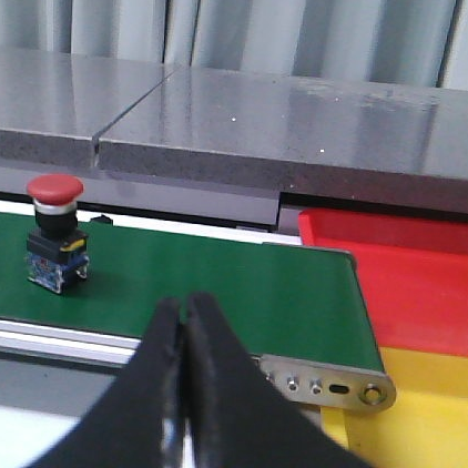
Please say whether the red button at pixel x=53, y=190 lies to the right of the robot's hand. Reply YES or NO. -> NO
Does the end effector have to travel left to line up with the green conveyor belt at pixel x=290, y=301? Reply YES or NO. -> NO
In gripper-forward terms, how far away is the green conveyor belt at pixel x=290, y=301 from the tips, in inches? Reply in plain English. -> Projected onto the approach axis, the distance from the fingertips to the green conveyor belt at pixel x=290, y=301 comes to 9 in.
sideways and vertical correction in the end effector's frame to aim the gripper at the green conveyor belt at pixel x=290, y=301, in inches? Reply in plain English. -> The in-plane displacement from the gripper axis to the green conveyor belt at pixel x=290, y=301 amounts to 3 in right and 6 in down.
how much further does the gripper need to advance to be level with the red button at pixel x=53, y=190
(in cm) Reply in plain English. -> To be level with the red button at pixel x=53, y=190, the gripper must still advance 25 cm.
